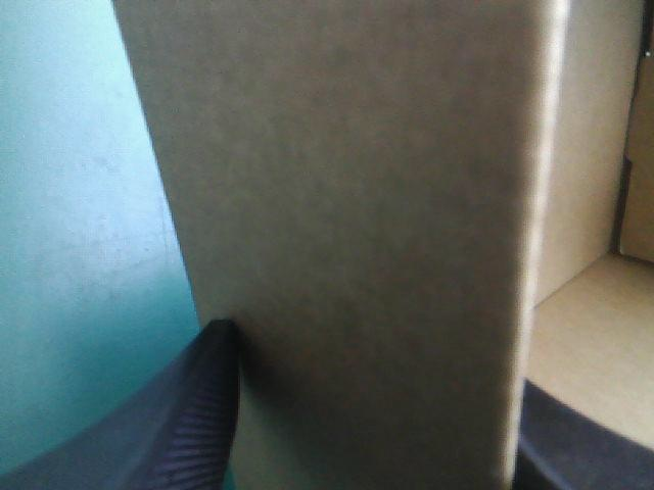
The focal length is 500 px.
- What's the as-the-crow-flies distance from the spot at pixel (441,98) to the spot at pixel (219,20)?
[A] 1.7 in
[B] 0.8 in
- A
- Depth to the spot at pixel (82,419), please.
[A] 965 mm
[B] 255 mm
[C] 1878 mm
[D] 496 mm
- B
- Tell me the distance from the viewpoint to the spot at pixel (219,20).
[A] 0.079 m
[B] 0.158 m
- A
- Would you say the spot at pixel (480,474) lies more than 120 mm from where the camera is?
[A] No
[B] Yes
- A
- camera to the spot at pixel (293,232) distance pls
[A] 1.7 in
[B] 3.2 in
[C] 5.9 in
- B
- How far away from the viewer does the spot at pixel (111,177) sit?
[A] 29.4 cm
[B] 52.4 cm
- A
